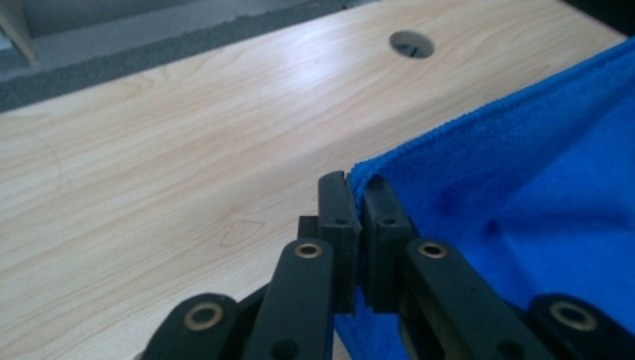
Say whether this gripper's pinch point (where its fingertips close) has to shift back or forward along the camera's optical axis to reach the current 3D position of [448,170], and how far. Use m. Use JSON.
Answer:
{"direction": "forward", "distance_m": 0.051}

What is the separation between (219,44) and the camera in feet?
3.94

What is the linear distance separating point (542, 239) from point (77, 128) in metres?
0.35

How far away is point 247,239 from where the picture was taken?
0.21 m

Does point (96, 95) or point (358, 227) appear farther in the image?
point (96, 95)

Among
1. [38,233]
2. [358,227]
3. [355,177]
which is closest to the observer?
[358,227]

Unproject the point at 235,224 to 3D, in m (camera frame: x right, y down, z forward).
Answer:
(-0.055, 0.029, 0.218)

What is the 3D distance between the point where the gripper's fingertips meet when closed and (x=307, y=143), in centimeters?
15.3

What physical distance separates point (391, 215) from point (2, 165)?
11.04 inches

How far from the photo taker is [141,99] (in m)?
0.27

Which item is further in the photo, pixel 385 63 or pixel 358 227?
pixel 385 63

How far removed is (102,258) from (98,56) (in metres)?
1.21

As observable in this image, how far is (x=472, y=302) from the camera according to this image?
56 mm

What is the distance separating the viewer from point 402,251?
0.08 metres

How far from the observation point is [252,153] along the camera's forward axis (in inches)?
9.87

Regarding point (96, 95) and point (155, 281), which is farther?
point (96, 95)

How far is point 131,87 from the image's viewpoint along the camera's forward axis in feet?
0.91

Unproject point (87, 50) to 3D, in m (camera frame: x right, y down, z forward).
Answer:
(-0.811, -0.457, 1.134)

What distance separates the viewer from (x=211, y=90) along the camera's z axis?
283 millimetres

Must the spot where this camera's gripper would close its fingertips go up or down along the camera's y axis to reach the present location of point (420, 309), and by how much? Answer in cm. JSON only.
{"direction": "down", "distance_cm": 2.1}

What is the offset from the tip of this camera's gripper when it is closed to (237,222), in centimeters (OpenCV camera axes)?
(-6.4, 2.1, 10.5)

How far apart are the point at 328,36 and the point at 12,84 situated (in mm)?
1202

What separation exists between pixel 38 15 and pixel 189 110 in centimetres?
144.5

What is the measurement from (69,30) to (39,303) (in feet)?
4.59

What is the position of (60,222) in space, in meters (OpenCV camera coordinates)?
(-0.166, 0.027, 0.208)

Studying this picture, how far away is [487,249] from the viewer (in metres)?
0.21

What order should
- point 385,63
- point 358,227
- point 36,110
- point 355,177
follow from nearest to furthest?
point 358,227 < point 355,177 < point 36,110 < point 385,63
